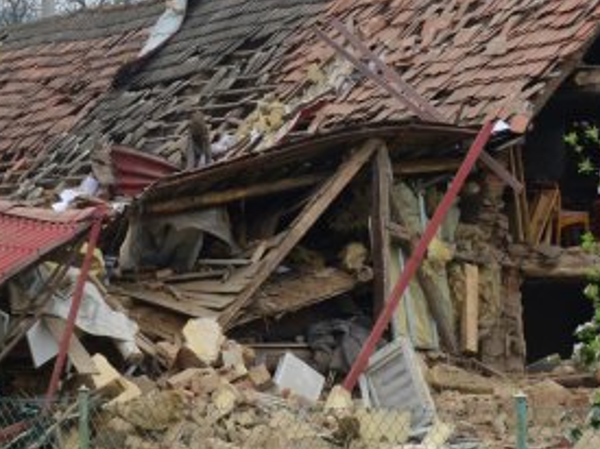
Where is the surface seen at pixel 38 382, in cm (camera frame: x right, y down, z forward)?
(-225, 136, 1849)

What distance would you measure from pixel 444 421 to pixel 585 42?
4563mm

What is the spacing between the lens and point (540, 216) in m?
23.5

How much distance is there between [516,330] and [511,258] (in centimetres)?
76

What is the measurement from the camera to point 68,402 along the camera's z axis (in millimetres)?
15905

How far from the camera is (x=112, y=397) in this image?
1754 centimetres

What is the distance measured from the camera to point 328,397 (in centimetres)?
1895

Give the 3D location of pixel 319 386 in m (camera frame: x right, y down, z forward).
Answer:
(0.18, 1.48, 19.62)

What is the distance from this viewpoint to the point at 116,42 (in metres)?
29.3

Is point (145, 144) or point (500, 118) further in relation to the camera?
point (145, 144)

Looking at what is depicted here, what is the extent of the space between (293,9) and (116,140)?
3.33m

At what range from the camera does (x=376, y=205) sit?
2068 cm

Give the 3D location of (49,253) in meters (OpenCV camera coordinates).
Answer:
(-2.07, 0.24, 17.70)

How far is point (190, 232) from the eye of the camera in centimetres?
2080

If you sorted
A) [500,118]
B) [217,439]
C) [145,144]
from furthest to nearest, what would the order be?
[145,144] > [500,118] > [217,439]

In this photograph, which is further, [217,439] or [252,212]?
[252,212]

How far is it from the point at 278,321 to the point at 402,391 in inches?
70.4

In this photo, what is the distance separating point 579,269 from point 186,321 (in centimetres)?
501

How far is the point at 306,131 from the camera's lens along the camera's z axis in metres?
21.9

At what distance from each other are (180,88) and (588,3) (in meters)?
5.94

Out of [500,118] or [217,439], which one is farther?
[500,118]

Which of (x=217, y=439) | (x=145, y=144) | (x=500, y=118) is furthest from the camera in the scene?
(x=145, y=144)

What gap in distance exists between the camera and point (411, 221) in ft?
69.3
